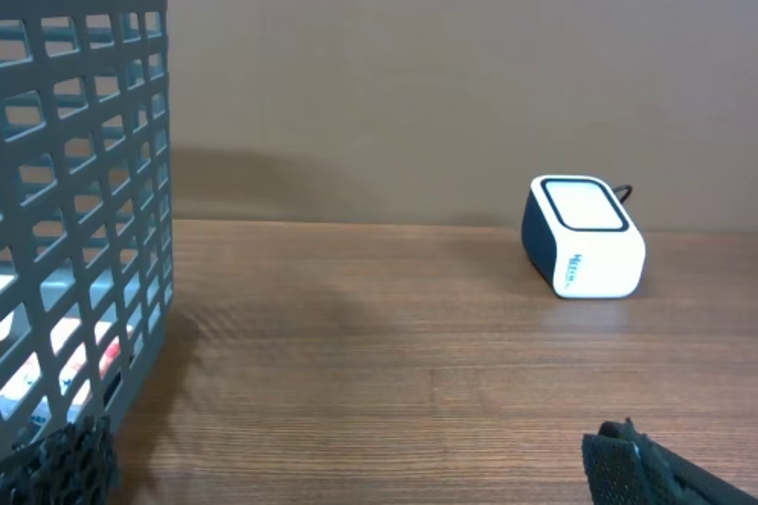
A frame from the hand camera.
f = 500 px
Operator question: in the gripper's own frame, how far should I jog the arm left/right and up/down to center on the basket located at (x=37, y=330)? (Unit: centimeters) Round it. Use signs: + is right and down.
(-12, 3)

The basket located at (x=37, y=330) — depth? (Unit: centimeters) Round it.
20

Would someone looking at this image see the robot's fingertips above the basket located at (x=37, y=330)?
no

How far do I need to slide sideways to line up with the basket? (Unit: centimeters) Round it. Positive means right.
-12

